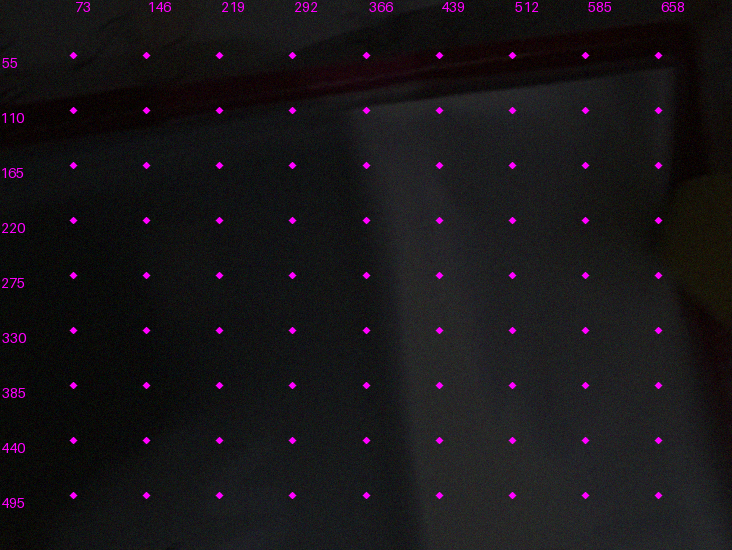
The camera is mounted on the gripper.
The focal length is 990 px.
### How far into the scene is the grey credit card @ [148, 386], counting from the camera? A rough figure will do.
115mm or so.

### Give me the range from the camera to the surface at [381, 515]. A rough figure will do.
Maybe 140mm.

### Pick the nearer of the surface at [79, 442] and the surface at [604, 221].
The surface at [79, 442] is closer.

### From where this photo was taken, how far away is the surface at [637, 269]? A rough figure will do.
Depth: 170mm.

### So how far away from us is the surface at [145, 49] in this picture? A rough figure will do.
123mm or so.

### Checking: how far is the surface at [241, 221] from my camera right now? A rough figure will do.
I'd estimate 122mm.

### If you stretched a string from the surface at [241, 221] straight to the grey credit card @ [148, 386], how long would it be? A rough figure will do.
The distance is about 23mm.

